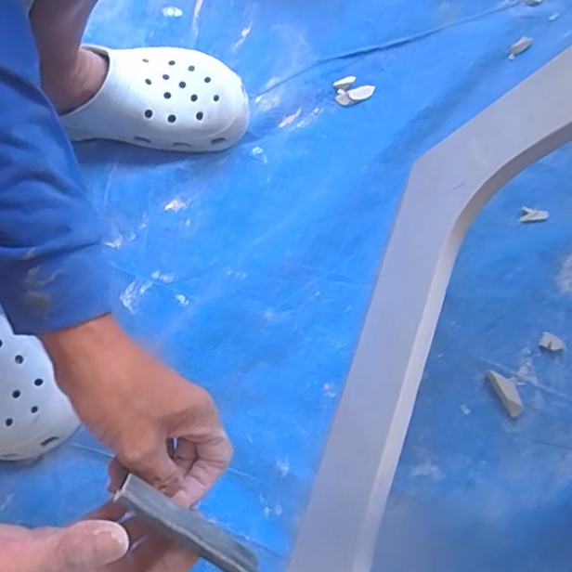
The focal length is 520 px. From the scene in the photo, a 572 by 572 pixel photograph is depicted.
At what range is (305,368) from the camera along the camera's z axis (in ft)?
1.786

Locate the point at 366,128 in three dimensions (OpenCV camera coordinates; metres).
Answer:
(0.093, -0.182, 0.608)

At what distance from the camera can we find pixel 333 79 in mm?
626

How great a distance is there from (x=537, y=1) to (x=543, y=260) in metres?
0.351

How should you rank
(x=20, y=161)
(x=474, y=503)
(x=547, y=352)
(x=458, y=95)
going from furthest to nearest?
(x=458, y=95), (x=547, y=352), (x=474, y=503), (x=20, y=161)

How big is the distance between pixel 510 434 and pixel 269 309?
0.920ft

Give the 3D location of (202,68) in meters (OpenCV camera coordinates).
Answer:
(-0.091, -0.238, 0.575)

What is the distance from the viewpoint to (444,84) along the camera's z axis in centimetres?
62.7

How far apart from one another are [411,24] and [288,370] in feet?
1.475

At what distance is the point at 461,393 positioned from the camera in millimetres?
550

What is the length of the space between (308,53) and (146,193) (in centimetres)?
25.9

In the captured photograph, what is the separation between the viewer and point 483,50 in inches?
25.28

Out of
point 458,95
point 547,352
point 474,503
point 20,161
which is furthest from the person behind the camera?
point 458,95

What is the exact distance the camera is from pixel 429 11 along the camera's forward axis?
0.647 meters

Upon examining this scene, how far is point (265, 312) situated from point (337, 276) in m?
0.091

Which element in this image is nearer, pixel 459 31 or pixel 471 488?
pixel 471 488

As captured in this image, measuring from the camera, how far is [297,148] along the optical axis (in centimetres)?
60.8

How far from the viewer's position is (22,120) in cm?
30.4

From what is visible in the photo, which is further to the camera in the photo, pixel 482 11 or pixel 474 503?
pixel 482 11

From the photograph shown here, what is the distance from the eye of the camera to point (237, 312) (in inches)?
21.06

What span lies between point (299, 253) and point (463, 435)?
255mm

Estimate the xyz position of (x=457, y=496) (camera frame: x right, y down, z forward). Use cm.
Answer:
(16.8, 20.6, 51.4)

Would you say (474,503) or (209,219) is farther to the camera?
(209,219)
